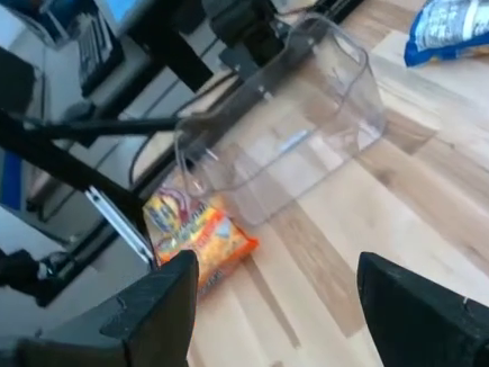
<question>In order to align with the orange packet at pixel (202, 243), should the arm translate left or right?</question>
<answer>left</answer>
<question>Please give the horizontal and the vertical move that line up the jaws with the blue packet at pixel (467, 26). Report lengths in centimeters.</question>
<answer>right: 23.2 cm, up: 10.0 cm</answer>
<question>Quick check: fingertips to the orange packet at pixel (202, 243), along the approach axis, how far in centimeters?</question>
<answer>34.5 cm</answer>
